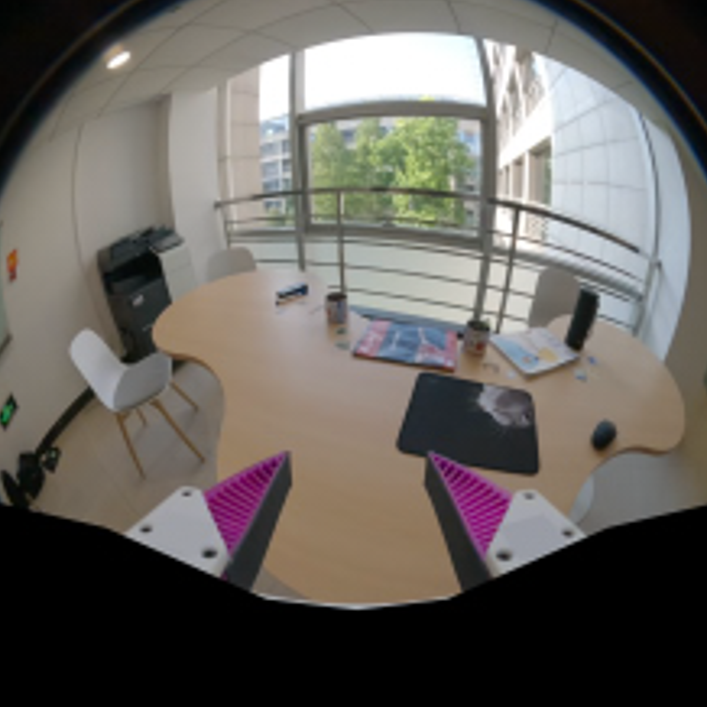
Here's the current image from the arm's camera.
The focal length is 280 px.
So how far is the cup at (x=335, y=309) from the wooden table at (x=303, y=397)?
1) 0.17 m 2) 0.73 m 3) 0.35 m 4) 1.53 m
3
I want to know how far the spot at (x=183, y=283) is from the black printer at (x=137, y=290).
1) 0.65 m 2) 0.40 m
2
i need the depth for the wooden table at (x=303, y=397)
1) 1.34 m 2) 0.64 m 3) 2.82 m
2
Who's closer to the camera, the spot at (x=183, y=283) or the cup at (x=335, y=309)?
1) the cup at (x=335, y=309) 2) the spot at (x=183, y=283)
1
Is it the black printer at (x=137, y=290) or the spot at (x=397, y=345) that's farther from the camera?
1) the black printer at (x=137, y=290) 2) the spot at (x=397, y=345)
1
